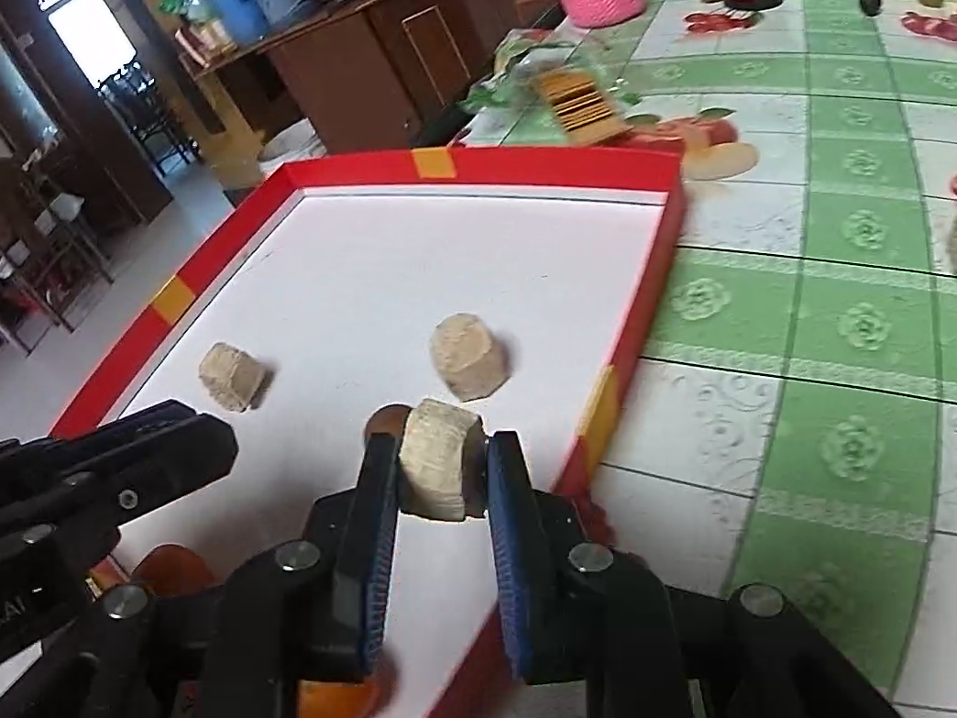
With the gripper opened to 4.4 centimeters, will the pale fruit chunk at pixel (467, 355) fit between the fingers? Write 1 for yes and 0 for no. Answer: 1
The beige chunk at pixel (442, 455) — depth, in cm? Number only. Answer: 11.1
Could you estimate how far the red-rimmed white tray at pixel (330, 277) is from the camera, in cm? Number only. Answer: 29.7
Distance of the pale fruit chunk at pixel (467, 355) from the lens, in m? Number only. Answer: 0.193
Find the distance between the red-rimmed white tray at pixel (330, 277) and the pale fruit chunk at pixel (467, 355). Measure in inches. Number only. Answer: 5.0
